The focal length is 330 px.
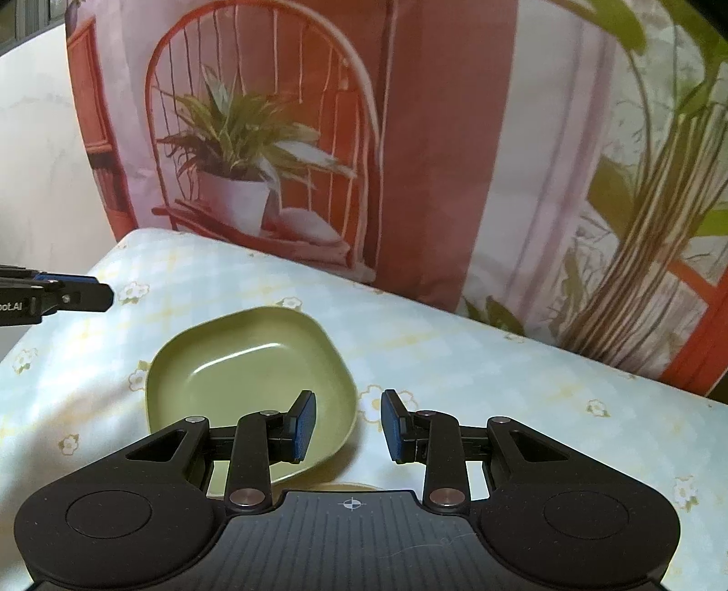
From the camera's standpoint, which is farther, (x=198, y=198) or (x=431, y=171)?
(x=198, y=198)

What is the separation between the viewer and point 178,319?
1.015 feet

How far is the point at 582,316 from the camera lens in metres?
0.311

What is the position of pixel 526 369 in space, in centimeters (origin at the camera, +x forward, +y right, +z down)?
(27.4, 16.1, 4.6)

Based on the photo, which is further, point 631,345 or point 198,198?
point 198,198

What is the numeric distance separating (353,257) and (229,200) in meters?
0.198

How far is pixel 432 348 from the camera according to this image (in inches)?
11.46

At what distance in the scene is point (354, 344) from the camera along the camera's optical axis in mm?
292

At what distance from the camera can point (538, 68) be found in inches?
7.33

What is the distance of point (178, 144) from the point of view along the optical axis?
423 mm

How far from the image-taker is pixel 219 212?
0.474 metres

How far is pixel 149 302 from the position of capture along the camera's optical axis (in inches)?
12.91

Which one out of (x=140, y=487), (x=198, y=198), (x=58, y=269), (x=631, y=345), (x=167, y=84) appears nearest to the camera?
(x=140, y=487)

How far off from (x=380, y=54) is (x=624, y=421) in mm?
401

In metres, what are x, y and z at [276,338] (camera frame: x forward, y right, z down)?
(0.274, -0.058, 0.017)

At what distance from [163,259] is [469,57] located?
0.406 m

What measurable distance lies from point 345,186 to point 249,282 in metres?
0.149
